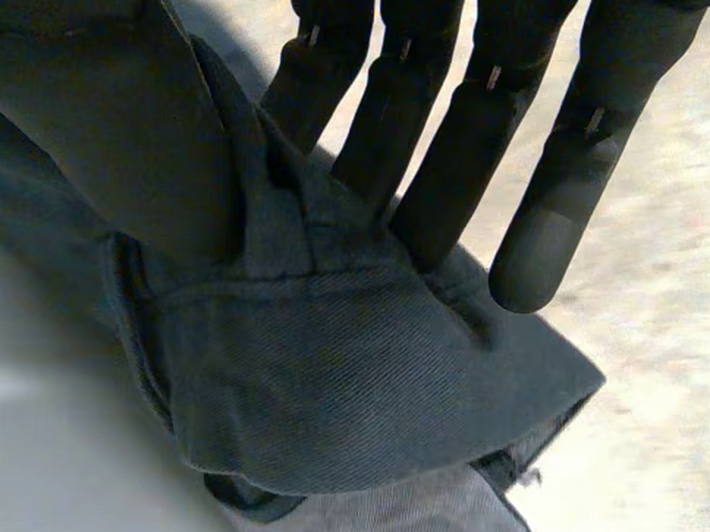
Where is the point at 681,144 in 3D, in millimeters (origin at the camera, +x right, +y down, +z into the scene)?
(282, -105, 506)

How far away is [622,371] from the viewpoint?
1.619ft

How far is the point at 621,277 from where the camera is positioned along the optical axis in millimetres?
506

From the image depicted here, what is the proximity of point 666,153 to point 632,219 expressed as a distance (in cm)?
6.3

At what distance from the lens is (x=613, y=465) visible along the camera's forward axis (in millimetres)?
484

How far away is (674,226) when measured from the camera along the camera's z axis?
498mm

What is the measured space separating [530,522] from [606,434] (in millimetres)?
102

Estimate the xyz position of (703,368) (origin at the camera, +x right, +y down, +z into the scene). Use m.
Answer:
(0.287, 0.085, 0.474)

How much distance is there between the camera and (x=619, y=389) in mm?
492

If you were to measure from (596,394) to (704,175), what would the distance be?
0.208 metres

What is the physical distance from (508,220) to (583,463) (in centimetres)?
22.6

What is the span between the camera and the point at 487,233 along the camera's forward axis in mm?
551

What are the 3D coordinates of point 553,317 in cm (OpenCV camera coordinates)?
(17.8, 4.6, 51.9)

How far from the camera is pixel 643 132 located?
20.38 inches

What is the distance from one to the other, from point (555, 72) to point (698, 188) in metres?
0.165

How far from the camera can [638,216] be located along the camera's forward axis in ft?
1.668

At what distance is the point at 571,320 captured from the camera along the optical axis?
51.4 centimetres
